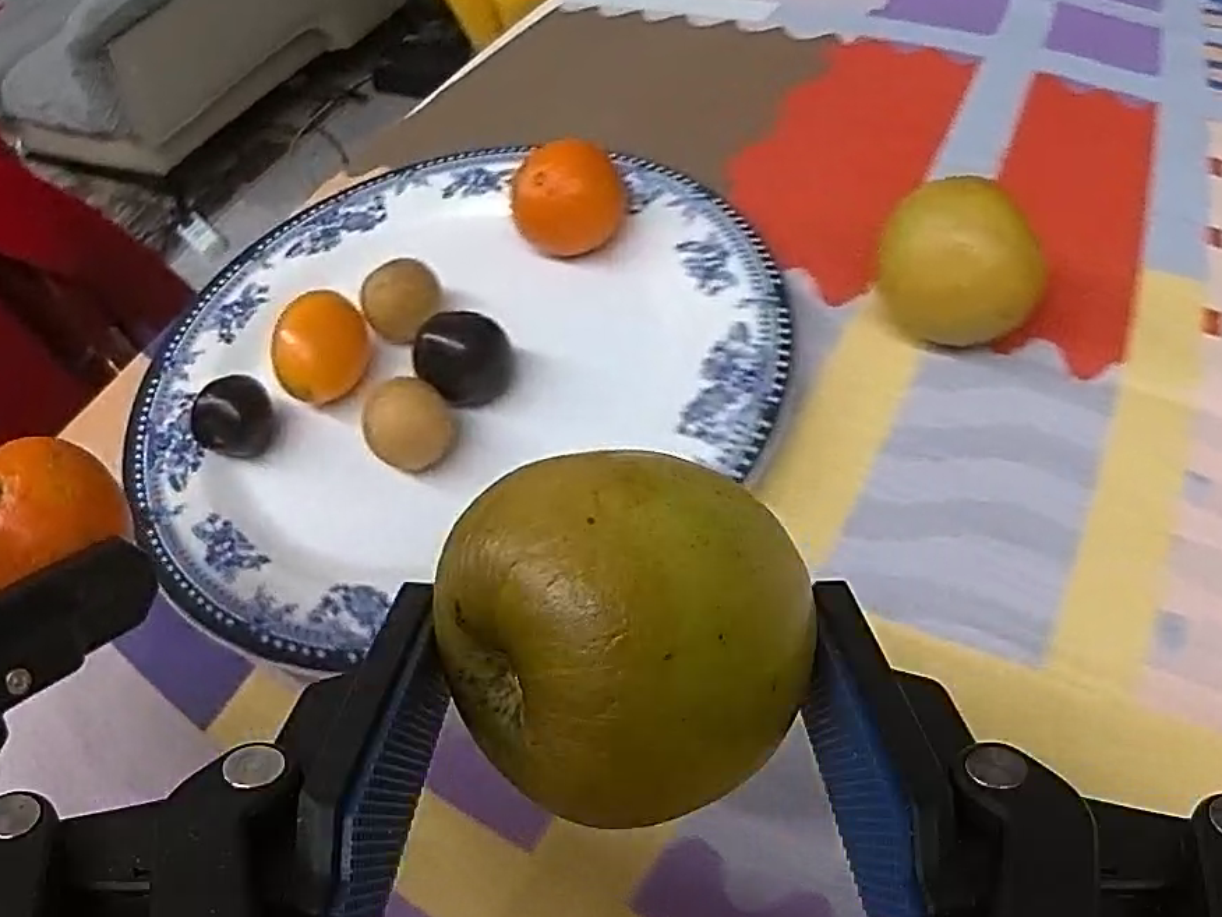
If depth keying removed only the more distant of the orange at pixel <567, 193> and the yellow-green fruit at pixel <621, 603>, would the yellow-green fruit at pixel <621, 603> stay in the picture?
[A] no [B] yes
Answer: [B] yes
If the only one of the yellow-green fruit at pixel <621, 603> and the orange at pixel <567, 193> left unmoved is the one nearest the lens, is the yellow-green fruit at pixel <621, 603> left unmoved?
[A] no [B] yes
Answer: [B] yes
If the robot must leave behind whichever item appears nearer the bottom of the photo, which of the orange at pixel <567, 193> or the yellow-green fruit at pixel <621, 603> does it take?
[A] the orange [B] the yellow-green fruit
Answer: [A] the orange
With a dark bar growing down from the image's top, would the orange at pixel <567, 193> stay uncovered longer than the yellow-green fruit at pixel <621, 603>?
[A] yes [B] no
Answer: [B] no
